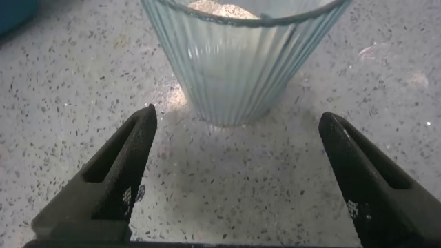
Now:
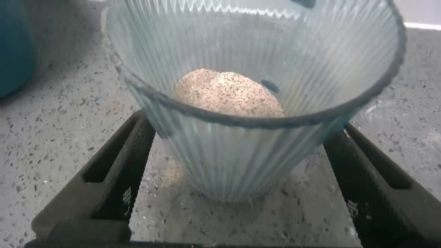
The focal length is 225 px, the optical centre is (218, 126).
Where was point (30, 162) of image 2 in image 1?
[50, 87]
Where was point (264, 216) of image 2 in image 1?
[255, 138]
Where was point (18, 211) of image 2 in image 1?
[46, 127]
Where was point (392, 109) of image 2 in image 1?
[385, 51]
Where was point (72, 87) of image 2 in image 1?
[78, 19]
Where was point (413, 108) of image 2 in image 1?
[405, 50]
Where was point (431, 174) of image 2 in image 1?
[406, 110]
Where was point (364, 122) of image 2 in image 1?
[356, 63]
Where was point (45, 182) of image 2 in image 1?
[65, 105]
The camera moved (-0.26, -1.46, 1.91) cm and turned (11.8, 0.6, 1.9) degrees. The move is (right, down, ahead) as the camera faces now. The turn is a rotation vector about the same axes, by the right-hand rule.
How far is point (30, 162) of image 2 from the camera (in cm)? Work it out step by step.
Match in image 1: (50, 87)
Lens distortion: small
Corrected for the turn = (50, 87) rotated by (-11.8, -0.6, -1.9) degrees = (48, 139)
Shift in y = 139 - 162 = -23 px
Pixels from centre = 139 - 126 = 13 px
Depth = (focal length · move down - pixels from centre · move ahead) / shift = (225 · (-1.46) - 13 · 1.91) / (-23) = (-328.5 - 24.83) / (-23) = -353.33 / (-23) = 15.4 cm
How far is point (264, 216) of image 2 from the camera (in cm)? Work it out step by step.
Match in image 1: (255, 138)
Lens distortion: small
Corrected for the turn = (255, 138) rotated by (-11.8, -0.6, -1.9) degrees = (255, 184)
Shift in y = 184 - 216 = -32 px
Pixels from centre = 184 - 126 = 58 px
Depth = (focal length · move down - pixels from centre · move ahead) / shift = (225 · (-1.46) - 58 · 1.91) / (-32) = (-328.5 - 110.78) / (-32) = -439.28 / (-32) = 13.7 cm
